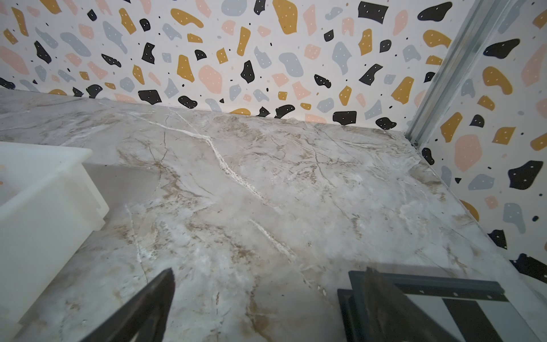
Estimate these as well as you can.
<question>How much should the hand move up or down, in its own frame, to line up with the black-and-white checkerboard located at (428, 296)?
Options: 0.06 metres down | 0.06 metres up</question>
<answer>0.06 metres down</answer>
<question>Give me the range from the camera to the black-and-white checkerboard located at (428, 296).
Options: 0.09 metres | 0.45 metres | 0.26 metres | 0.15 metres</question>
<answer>0.15 metres</answer>
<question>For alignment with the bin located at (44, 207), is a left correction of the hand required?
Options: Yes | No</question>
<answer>Yes</answer>
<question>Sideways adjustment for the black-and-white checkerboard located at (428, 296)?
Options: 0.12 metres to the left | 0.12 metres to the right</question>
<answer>0.12 metres to the right</answer>
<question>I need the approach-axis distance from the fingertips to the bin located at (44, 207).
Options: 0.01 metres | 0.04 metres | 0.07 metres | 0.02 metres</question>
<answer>0.07 metres</answer>
